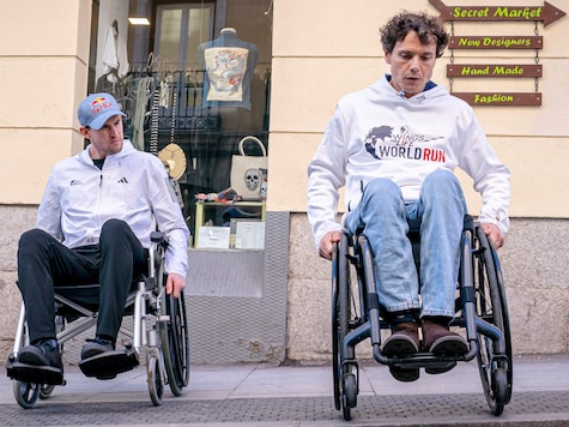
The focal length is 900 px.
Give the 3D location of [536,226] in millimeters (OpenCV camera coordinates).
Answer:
(1867, 93, 6709)

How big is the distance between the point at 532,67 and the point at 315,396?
3418mm

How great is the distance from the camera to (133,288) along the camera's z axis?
14.7 ft

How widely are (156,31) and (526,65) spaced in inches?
126

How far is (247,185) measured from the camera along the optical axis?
24.5ft

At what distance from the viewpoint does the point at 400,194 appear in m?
3.57

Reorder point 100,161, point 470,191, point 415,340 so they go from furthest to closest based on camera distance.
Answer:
point 470,191 → point 100,161 → point 415,340

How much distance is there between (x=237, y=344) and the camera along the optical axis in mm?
6760

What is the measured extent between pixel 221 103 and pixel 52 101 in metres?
1.42

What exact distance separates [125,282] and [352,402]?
1.31 m

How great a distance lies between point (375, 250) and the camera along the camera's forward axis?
3486 millimetres

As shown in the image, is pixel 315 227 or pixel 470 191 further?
pixel 470 191

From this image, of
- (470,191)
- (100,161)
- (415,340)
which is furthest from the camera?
(470,191)

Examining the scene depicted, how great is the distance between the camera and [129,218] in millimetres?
4712

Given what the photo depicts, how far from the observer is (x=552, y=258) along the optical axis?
6676mm

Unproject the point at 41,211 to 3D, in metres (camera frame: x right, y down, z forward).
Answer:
(-1.32, -0.01, 4.86)

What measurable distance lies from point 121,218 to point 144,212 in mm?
141

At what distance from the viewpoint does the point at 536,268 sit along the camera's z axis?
6674 mm

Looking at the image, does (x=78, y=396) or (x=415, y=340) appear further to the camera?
(x=78, y=396)

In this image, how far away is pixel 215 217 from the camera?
7.51 meters

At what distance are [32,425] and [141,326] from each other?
68cm

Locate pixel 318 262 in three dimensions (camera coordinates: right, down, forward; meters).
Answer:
(0.25, 0.37, 6.80)
